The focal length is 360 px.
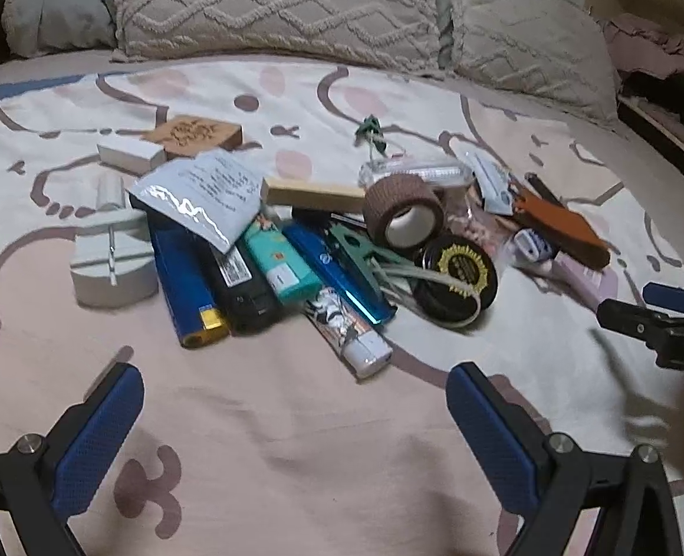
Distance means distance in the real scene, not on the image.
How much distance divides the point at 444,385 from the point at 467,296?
48 millimetres

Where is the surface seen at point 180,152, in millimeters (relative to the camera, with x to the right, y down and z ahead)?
(-119, -95, 241)

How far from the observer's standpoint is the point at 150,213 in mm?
197

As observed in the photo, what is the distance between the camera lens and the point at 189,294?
6.55 inches

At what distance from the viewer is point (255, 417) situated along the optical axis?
0.137 m

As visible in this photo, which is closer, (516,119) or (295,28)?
(516,119)

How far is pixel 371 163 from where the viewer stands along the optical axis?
260 mm

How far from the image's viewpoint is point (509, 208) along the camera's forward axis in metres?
0.252

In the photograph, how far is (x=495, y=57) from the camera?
26.29 inches

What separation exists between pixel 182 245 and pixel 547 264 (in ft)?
0.796

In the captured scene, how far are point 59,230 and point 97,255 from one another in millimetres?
65

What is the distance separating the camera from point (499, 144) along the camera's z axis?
0.400m

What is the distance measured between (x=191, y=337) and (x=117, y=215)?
94 mm

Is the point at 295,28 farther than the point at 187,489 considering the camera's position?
Yes

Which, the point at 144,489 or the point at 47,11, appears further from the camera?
the point at 47,11

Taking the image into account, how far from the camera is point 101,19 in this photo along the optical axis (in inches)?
18.45

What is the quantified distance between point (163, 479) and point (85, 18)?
81.2cm

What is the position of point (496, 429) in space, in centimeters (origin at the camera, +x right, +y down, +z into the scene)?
(4.0, 3.8, 8.1)

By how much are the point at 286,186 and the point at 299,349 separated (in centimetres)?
9.3

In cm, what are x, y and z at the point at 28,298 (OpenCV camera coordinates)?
(-16.8, 1.4, 14.2)

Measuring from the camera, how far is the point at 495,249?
0.759 feet

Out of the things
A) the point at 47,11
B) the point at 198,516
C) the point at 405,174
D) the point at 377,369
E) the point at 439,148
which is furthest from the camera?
the point at 47,11

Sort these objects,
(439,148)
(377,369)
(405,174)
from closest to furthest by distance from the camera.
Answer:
1. (377,369)
2. (405,174)
3. (439,148)
